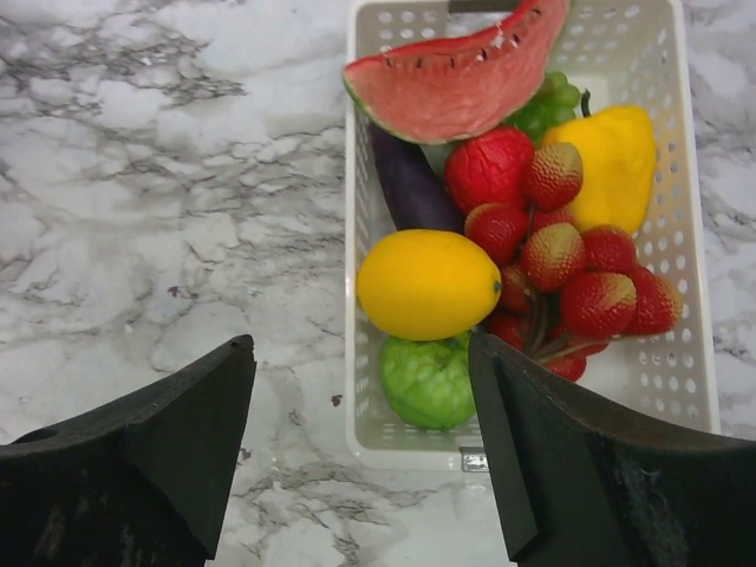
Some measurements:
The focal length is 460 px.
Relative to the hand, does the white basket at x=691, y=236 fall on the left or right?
right
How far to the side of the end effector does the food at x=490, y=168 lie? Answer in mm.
77 millimetres to the right
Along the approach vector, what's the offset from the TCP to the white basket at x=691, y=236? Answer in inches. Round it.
approximately 5 inches
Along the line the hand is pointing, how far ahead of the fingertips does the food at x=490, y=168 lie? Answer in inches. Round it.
approximately 7 inches
